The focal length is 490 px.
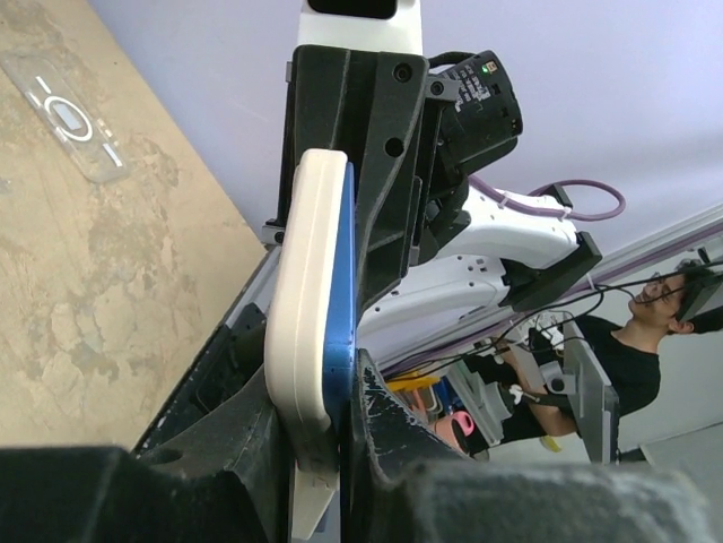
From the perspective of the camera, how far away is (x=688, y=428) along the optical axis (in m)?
3.24

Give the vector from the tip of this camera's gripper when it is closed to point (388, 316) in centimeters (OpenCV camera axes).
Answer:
(4.0, 2.3, 38.6)

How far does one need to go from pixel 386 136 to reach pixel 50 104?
478 mm

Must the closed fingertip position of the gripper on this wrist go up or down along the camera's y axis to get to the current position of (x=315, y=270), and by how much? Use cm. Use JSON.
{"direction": "up", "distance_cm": 2.6}

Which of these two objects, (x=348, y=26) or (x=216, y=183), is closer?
(x=348, y=26)

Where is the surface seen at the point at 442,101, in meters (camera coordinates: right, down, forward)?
(0.037, -0.078, 0.225)

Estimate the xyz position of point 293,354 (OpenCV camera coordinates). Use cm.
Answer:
(-1.3, 1.5, 9.0)

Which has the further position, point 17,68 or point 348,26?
point 17,68

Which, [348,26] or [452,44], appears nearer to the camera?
[348,26]

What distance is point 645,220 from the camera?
75.3cm

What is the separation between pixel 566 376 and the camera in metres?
0.90

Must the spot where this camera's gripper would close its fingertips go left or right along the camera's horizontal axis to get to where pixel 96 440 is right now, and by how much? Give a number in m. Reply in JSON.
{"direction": "left", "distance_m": 0.204}

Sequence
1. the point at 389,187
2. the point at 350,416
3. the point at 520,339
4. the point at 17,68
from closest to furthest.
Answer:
the point at 350,416 < the point at 389,187 < the point at 17,68 < the point at 520,339

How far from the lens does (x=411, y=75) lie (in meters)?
0.20

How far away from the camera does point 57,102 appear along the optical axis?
1.690ft

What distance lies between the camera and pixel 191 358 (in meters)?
0.53

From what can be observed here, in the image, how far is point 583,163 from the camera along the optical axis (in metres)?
0.72

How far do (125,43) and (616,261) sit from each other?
81.8 centimetres

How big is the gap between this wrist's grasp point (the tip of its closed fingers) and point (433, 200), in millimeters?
224

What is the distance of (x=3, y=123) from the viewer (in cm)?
44.3

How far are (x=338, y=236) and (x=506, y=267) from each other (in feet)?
1.54

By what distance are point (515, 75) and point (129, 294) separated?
57.2cm

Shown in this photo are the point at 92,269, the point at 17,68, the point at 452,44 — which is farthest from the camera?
the point at 452,44

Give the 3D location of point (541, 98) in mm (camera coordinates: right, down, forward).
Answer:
(253, -242, 690)

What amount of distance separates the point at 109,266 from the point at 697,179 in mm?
795

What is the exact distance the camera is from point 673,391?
3116 mm

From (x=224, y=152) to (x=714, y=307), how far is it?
83.1 centimetres
